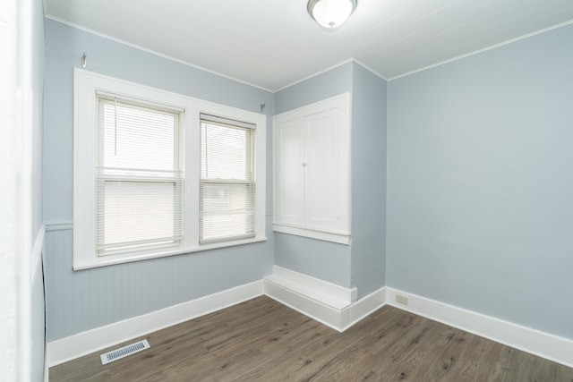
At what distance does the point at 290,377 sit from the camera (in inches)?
76.5

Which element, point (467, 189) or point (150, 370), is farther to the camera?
point (467, 189)

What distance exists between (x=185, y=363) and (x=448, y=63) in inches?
146

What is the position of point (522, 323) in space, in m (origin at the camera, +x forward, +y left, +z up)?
(2.28, -2.06, -1.16)

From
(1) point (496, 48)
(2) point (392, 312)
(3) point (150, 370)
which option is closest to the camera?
(3) point (150, 370)

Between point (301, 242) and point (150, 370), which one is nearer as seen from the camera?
point (150, 370)

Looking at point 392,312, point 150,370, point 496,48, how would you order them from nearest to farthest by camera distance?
1. point 150,370
2. point 496,48
3. point 392,312

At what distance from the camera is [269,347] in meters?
2.30

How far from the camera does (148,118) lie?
2570mm

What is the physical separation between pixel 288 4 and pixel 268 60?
85cm

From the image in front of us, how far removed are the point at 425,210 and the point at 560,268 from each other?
1.10m

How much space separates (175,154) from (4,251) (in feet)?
8.20

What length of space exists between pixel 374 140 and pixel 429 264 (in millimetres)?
1484

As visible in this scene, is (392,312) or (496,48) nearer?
(496,48)

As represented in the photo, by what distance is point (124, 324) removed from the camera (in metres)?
2.35

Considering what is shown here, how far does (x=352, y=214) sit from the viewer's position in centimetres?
273

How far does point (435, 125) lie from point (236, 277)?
9.33 ft

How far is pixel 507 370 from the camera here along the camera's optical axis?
2002 mm

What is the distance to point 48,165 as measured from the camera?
204 cm

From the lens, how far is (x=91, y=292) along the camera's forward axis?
2227 mm

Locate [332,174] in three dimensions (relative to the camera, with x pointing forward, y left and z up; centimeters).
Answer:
(287, -51, 19)

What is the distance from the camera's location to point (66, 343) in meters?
2.10

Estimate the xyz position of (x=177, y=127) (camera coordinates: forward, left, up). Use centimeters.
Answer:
(279, 116, 68)
